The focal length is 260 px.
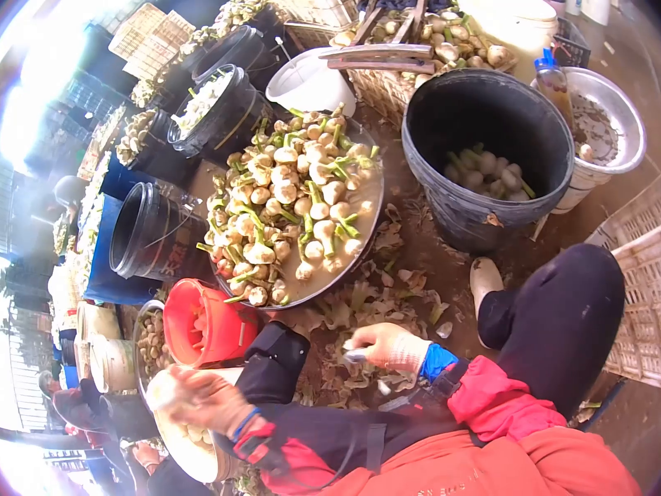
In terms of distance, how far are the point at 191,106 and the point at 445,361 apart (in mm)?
1026

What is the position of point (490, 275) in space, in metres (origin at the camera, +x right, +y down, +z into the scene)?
(0.399, 0.067, 0.548)

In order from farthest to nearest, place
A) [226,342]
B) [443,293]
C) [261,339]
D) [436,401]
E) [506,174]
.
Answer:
[226,342]
[443,293]
[261,339]
[506,174]
[436,401]

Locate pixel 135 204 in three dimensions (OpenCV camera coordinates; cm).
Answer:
(-89.6, -20.6, 91.1)

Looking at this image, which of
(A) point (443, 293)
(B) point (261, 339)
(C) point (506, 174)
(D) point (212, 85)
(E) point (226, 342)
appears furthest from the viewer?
(D) point (212, 85)

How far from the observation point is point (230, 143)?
30.98 inches

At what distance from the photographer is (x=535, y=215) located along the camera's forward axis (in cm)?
29.4

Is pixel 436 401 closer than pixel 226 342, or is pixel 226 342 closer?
pixel 436 401

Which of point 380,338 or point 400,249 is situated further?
point 400,249

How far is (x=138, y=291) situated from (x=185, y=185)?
69.3 cm

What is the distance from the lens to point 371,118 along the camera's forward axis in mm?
882

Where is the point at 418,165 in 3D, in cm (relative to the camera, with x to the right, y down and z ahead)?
(13.9, -13.1, 37.6)

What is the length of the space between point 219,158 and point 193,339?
2.147 ft

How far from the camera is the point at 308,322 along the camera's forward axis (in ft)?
2.257

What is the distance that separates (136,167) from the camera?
3.471ft

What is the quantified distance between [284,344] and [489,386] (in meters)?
0.437

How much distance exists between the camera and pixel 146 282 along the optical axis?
1090mm

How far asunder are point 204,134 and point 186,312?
595 mm

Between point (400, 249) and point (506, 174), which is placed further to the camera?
point (400, 249)

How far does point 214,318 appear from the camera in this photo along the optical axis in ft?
2.245

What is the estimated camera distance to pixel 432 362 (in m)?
0.313

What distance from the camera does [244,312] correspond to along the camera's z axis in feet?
2.540

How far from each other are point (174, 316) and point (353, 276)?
62.4 centimetres
